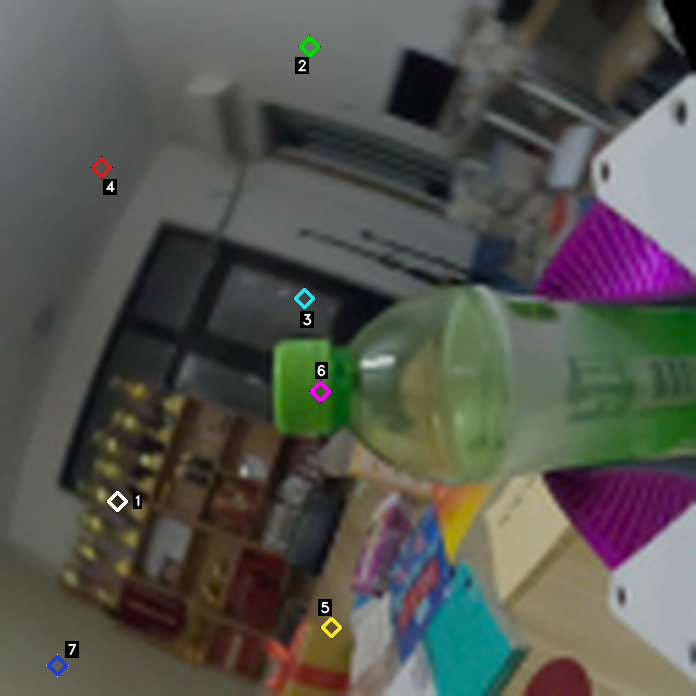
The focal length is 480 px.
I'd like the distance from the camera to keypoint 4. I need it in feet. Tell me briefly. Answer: Roughly 9.9 ft.
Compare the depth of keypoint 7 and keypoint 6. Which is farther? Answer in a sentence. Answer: It would be keypoint 7.
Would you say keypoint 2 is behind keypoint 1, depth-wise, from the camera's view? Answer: nope
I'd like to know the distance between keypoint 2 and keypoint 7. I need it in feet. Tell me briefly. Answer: Roughly 12.4 ft in a straight line.
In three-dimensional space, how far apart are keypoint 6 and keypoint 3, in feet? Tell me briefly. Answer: Somewhere around 12.2 ft.
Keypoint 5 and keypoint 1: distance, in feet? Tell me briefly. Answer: ~9.2 ft
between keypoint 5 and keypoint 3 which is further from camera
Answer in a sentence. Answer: My answer is keypoint 3.
